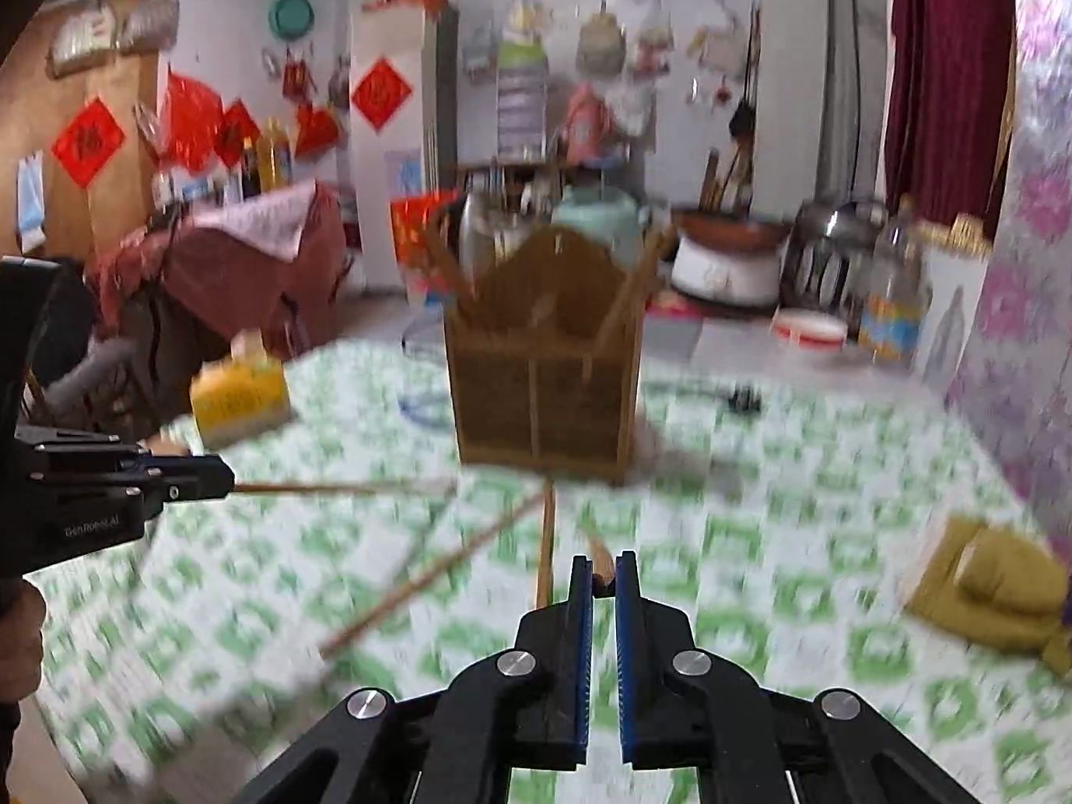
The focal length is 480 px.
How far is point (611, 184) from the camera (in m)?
2.070
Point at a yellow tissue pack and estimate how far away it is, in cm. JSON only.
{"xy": [239, 397], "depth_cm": 39.8}
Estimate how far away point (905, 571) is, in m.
0.283
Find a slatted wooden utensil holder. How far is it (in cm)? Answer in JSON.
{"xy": [541, 348], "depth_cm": 33.7}
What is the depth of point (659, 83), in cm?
187.2
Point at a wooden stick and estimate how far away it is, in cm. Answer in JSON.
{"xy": [408, 590], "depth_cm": 27.1}
